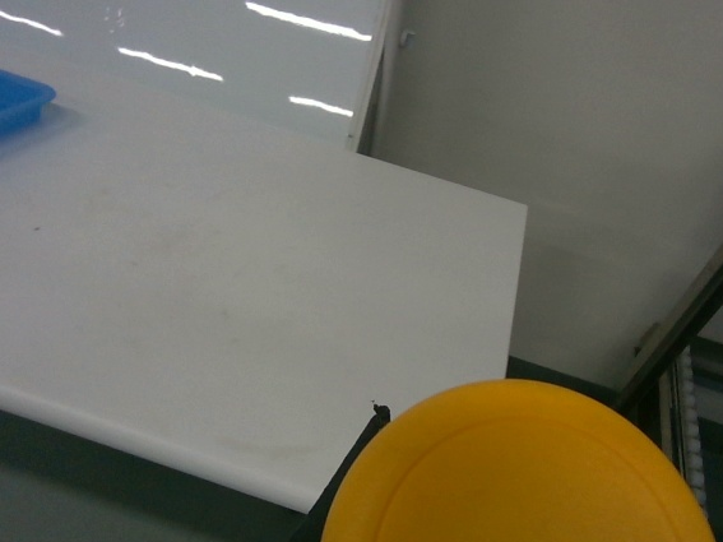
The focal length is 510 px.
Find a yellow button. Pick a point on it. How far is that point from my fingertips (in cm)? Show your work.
Where the fingertips would meet: at (459, 433), depth ≈ 10.1 cm
Yellow button: at (523, 504), depth ≈ 7.3 cm
Forward = object depth - fingertip depth = 7.3 - 10.1 = -2.8 cm
Right of the fingertips ≈ 0.7 cm
Down from the fingertips ≈ 0.4 cm
Straight-line distance = √(forward² + right² + down²) = √((-2.8)² + 0.7² + 0.4²) = 2.9 cm
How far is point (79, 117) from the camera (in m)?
0.63
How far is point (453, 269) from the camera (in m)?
0.57
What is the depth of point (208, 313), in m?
0.45
